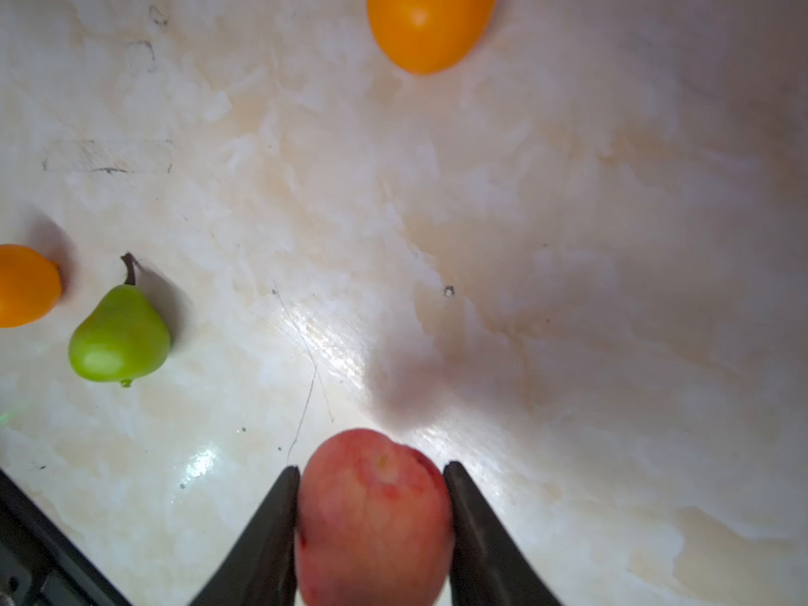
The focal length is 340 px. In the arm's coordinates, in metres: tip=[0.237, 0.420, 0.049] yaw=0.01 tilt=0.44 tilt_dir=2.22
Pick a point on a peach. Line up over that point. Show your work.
Peach: pixel (374, 524)
Spot straight below the gripper: (369, 482)
Offset right in the image: about 0.007 m
Offset up in the image: about 0.006 m (as if seen from straight overhead; perspective puts the point's pixel below the landing spot)
Image right, in the arm's axes = (cos(yaw), sin(yaw)) = (cos(0.01), sin(0.01)) = (1.000, 0.010)
Image up, in the arm's axes = (-sin(yaw), cos(yaw)) = (-0.010, 1.000)
Move = offset right * image right + offset up * image up = 0.007 * (1.000, 0.010) + 0.006 * (-0.010, 1.000) = (0.007, 0.006) m
Target = tip + move = (0.237, 0.420) + (0.007, 0.006) = (0.244, 0.426) m
Length of the move = sqrt(0.007^2 + 0.006^2) = 0.009 m
Lined up before the move (within 0.02 m)? 0.009 < 0.02, so yes
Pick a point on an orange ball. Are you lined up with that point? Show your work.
Orange ball: pixel (4, 283)
Spot straight below the gripper: (369, 482)
Offset right in the image: about -0.154 m
Offset up in the image: about 0.047 m
Image right, in the arm's axes = (cos(yaw), sin(yaw)) = (cos(0.01), sin(0.01)) = (1.000, 0.010)
Image up, in the arm's axes = (-sin(yaw), cos(yaw)) = (-0.010, 1.000)
Move = offset right * image right + offset up * image up = -0.154 * (1.000, 0.010) + 0.047 * (-0.010, 1.000) = (-0.154, 0.045) m
Target = tip + move = (0.237, 0.420) + (-0.154, 0.045) = (0.083, 0.465) m
Length of the move = sqrt((-0.154)^2 + 0.045^2) = 0.160 m
Lined up (within 0.02 m)? 0.160 >= 0.02, so no
